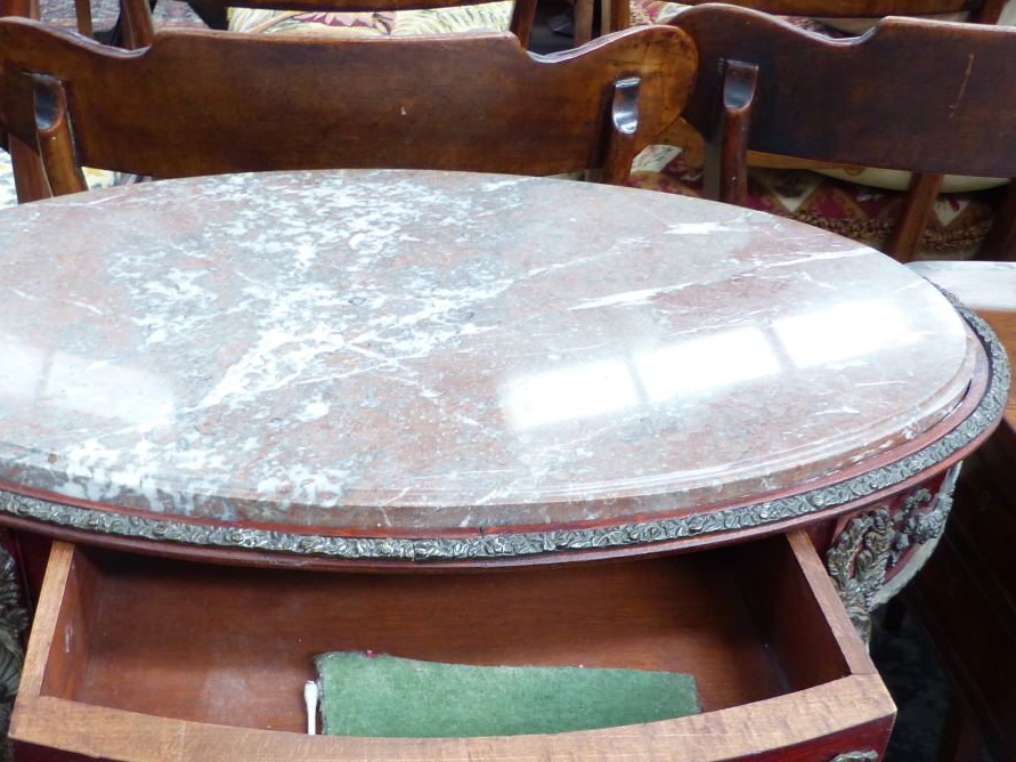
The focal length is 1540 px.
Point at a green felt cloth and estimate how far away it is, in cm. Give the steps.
Pixel: (489, 697)
Opposite edges: (322, 697), (698, 700)
Apparent size = √((698 - 322)² + (700 - 697)²) = 376 px
True size ≈ 18.0 cm
Distance = focal length · true size / apparent size = 1540 · 18.0 / 376 = 73.7 cm
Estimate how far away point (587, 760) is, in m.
0.598
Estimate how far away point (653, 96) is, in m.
0.964
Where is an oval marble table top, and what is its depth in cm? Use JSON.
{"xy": [396, 351], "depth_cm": 73.4}
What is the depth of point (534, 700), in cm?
74.1
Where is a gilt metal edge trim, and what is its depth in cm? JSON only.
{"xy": [397, 545], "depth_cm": 63.6}
